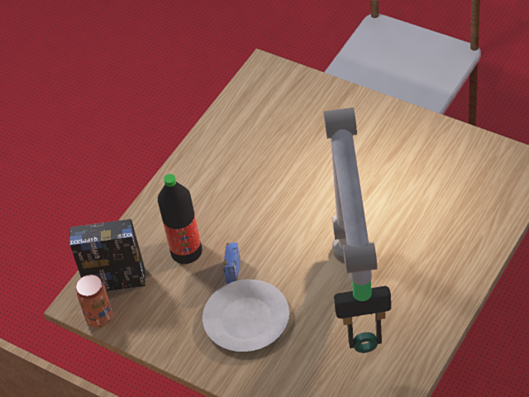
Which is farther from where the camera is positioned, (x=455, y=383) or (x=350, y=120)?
(x=455, y=383)

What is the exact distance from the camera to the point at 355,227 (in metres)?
3.158

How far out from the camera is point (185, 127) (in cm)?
520.5

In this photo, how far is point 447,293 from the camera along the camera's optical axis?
3614 mm

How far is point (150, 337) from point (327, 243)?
546mm

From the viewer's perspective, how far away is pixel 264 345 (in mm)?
3543

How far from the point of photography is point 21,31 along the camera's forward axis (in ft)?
18.474

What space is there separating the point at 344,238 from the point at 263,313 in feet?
0.955

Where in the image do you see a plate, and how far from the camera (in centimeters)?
(245, 315), 362.6 centimeters

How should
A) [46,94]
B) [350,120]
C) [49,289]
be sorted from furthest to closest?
[46,94]
[49,289]
[350,120]

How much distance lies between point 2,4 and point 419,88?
2.030 meters

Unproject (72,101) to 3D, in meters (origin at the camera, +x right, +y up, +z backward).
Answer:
(-0.746, 0.377, -5.351)

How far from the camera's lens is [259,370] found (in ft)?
11.543

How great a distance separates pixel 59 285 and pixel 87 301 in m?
1.261

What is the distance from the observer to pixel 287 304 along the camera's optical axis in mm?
3616

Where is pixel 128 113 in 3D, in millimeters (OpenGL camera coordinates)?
(-521, 324, -5280)

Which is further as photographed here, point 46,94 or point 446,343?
point 46,94

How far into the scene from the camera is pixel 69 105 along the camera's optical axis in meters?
5.338
